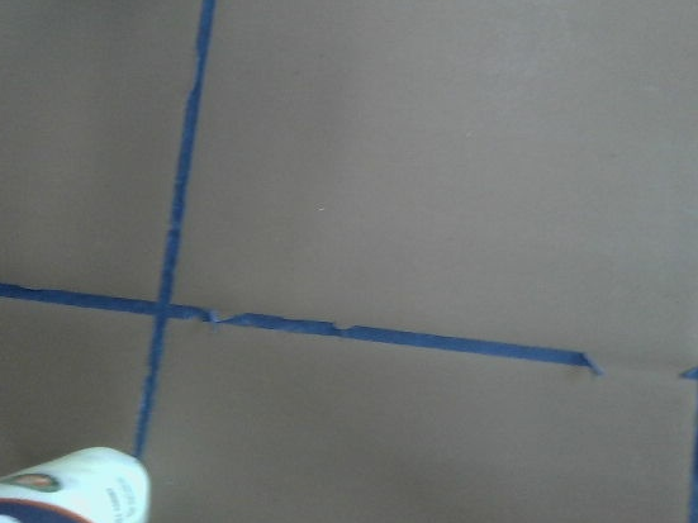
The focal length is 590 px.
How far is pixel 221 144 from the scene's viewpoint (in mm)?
436

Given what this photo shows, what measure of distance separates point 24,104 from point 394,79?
0.28 m

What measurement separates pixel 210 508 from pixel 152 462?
0.05m

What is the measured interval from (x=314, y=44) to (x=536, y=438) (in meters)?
0.33

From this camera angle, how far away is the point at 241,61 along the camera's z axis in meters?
0.44

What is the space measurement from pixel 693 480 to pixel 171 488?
368 millimetres

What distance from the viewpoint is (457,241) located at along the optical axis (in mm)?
429

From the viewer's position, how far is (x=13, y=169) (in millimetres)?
436

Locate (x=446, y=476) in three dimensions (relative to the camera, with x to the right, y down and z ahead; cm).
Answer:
(6.9, 15.2, 41.5)

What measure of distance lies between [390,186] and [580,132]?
148mm

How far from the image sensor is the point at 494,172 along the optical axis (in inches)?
17.02

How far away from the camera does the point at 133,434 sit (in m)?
0.42

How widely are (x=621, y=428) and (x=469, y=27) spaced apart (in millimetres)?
316

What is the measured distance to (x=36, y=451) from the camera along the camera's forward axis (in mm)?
419

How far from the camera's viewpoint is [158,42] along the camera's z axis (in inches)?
17.44

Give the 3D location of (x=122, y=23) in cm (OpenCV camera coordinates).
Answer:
(-17.3, -18.2, 44.5)

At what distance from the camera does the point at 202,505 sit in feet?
1.36

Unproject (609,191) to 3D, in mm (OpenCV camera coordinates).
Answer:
(193, -52, 430)
